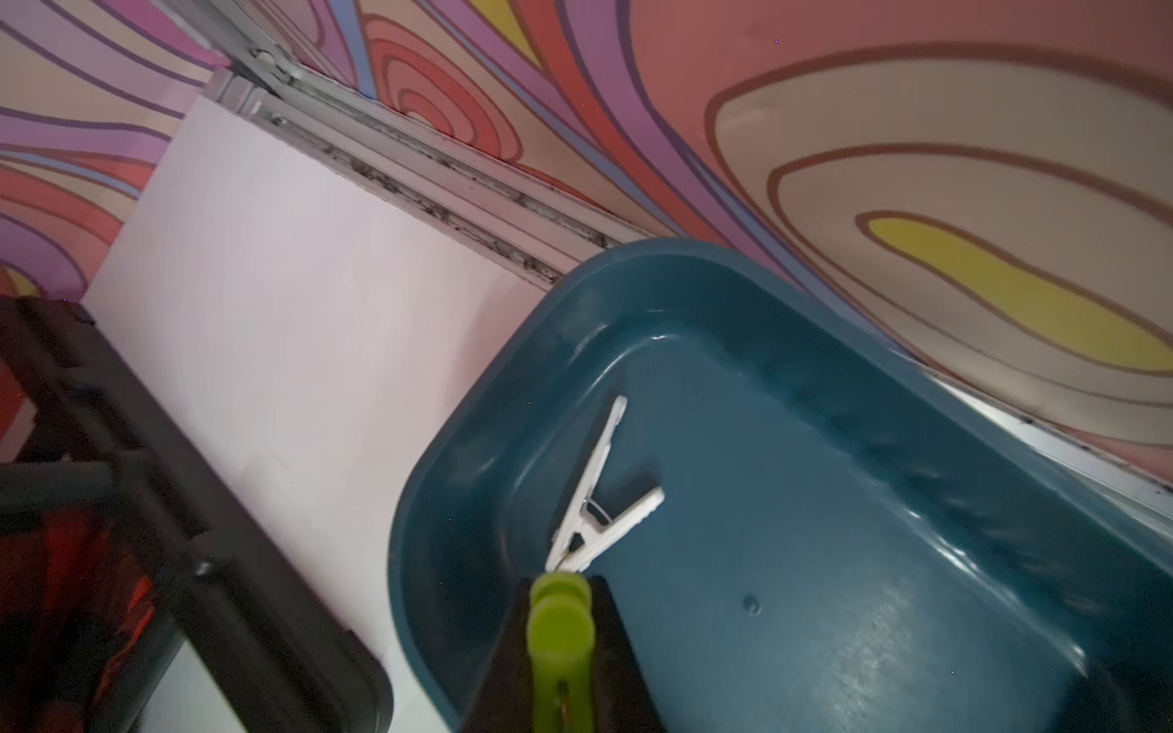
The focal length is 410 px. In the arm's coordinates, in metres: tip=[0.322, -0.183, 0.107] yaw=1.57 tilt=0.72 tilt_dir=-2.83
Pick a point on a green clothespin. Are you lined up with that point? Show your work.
Green clothespin: pixel (559, 630)
Going straight down, the gripper lands at: (588, 603)
Gap right in the image ≈ 0.001 m
Gap up in the image ≈ 0.004 m
Image right, in the arm's axes = (cos(yaw), sin(yaw)) = (cos(1.57), sin(1.57)) = (0.001, 1.000)
Image up, in the arm's axes = (-sin(yaw), cos(yaw)) = (-1.000, 0.001)
Move = gap right * image right + gap up * image up = 0.001 * (0.001, 1.000) + 0.004 * (-1.000, 0.001) = (-0.004, 0.001) m
New position = tip + move = (0.322, -0.183) + (-0.004, 0.001) = (0.318, -0.182) m
Distance to move = sqrt((-0.004)^2 + 0.001^2) = 0.004 m
Lined up (within 0.02 m)? 0.004 < 0.02, so yes
